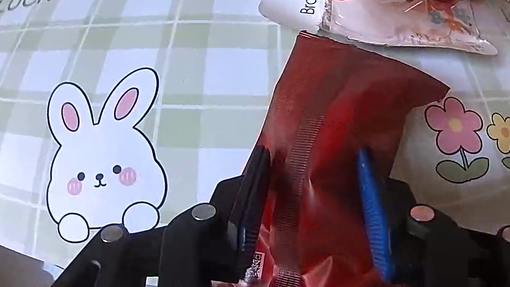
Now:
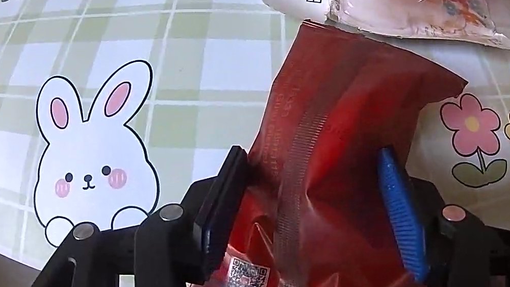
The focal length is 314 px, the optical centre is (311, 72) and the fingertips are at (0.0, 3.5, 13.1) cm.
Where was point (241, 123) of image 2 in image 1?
[241, 125]
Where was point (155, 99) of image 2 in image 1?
[162, 103]
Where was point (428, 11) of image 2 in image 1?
[415, 20]
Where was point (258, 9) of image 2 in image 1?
[256, 20]
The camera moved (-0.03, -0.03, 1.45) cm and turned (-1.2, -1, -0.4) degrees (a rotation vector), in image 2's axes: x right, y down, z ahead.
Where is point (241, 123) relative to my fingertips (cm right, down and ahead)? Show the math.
Same point in image 1: (241, 125)
Lens distortion: small
With the camera's turn undone = (241, 125) rotated by (1.2, 1, 0.4) degrees = (247, 118)
Parallax in x = 247 - 241 = 6 px, too small to triangulate
Estimated depth ~ 13.9 cm
Right of the camera = (x - centre x) * depth / focal length = (241 - 311) * 13.9 / 314 = -3.1 cm
Down from the camera = (y - centre y) * depth / focal length = (123 - 72) * 13.9 / 314 = 2.3 cm
From the fingertips = (right, down, depth) - fingertips = (-3.1, 2.3, 13.9) - (0.0, 3.5, 13.1) = (-3.1, -1.2, 0.8) cm
Between the fingers? maybe
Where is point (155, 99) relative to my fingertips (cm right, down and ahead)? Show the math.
Same point in image 1: (162, 103)
Lens distortion: significant, but it mostly cancels in the depth
With the camera's turn undone = (162, 103) rotated by (1.2, 1, 0.4) degrees = (169, 95)
Parallax in x = 169 - 155 = 14 px
Pixels from centre = 169 - 311 = -142 px
Depth = (focal length * move right - pixels from centre * move ahead) / parallax = (314 * (-0.03) - (-142) * 1.45) / 14 = (-9.42 - (-205.9)) / 14 = 196.48 / 14 = 14.0 cm
Right of the camera ~ -7.6 cm
Down from the camera ~ 1.3 cm
From the fingertips = (right, down, depth) - fingertips = (-7.6, 1.3, 14.0) - (0.0, 3.5, 13.1) = (-7.6, -2.2, 0.9) cm
Between the fingers? no
